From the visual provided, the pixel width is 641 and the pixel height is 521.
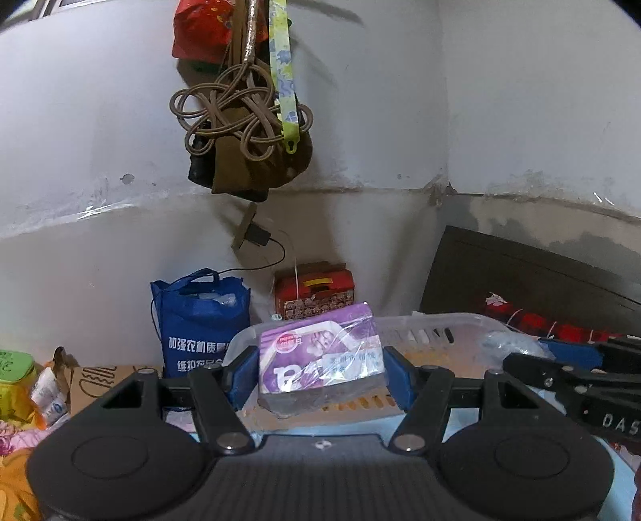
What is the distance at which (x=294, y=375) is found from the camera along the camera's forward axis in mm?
133

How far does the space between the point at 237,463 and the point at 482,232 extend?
4.096 ft

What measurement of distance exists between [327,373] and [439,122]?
1299 millimetres

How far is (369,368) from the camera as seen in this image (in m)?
0.13

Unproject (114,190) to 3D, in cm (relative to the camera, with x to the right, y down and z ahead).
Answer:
(-54.0, -24.5, 62.1)

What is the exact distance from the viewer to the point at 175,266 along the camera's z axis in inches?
30.00

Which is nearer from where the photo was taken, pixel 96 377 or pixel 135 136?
pixel 135 136

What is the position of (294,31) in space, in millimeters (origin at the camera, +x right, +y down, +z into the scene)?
(-83, -814, 702)

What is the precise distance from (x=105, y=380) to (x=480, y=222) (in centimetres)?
145.3

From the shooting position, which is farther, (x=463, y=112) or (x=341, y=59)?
(x=463, y=112)

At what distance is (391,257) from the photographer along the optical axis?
1.14 metres

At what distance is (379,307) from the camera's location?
1185mm

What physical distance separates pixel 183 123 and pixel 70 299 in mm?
573

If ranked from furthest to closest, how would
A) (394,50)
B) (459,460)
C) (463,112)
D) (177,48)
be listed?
(463,112) > (394,50) > (177,48) > (459,460)

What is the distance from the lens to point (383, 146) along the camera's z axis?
98.5 cm

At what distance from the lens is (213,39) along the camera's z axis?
0.48 meters

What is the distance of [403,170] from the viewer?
1055 millimetres
